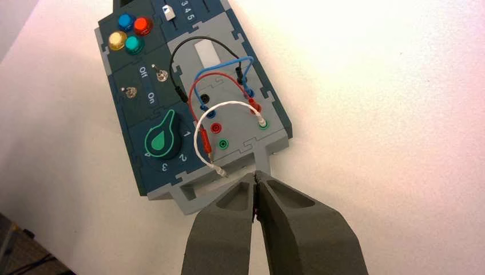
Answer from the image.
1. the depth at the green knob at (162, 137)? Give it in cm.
31.2 centimetres from the camera.
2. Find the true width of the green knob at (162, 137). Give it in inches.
roughly 2.1 inches
